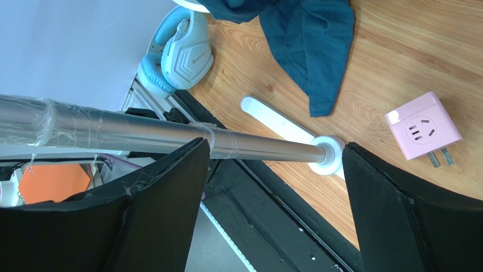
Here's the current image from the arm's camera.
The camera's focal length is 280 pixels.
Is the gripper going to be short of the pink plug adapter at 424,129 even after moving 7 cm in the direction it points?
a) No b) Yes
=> b)
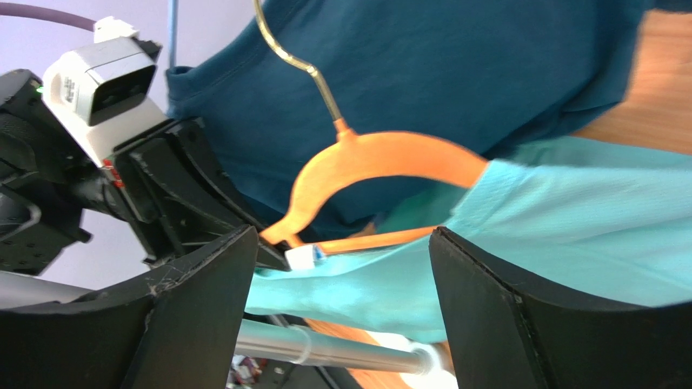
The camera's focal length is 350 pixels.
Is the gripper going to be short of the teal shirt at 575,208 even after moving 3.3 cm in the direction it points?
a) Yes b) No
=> b)
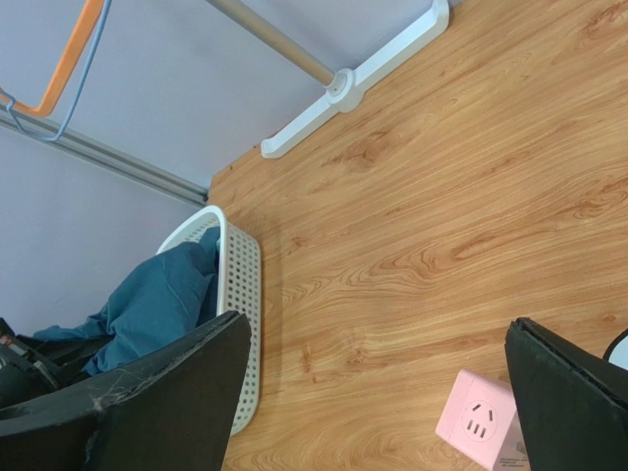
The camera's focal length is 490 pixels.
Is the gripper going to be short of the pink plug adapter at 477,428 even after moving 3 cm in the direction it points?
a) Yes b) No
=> a)
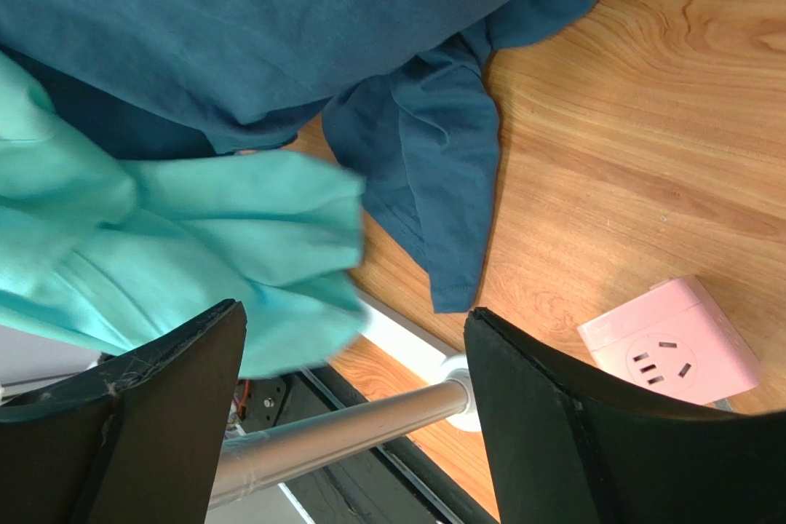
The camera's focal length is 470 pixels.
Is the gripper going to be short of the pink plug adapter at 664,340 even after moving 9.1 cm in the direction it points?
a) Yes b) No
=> b)
